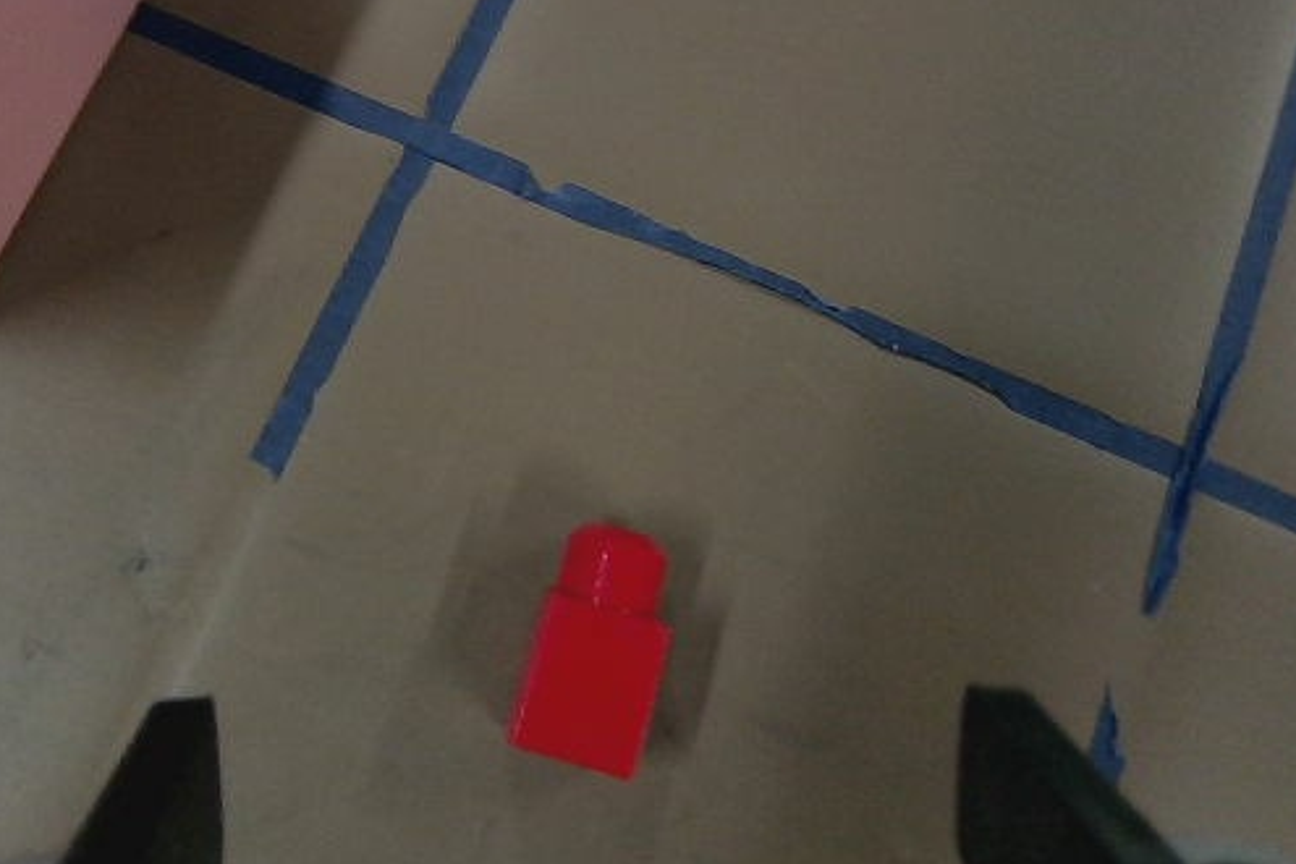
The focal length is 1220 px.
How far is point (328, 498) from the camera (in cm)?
32.8
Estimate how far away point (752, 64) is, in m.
0.360
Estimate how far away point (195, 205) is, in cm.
34.5
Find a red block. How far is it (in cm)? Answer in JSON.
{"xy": [600, 642], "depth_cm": 29.0}
